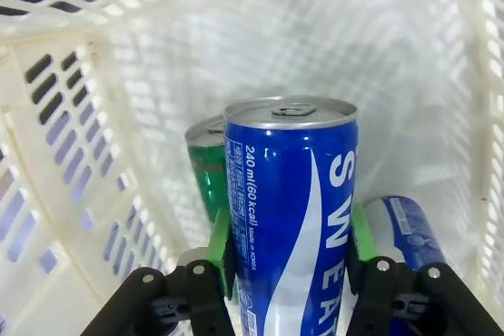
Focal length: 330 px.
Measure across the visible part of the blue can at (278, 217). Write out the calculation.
Real size ≈ 4.3 cm
Edges: (232, 217), (349, 217)
Apparent size = 349 − 232 = 117 px
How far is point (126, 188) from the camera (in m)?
0.199
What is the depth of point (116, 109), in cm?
20.0
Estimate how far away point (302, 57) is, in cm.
18.1
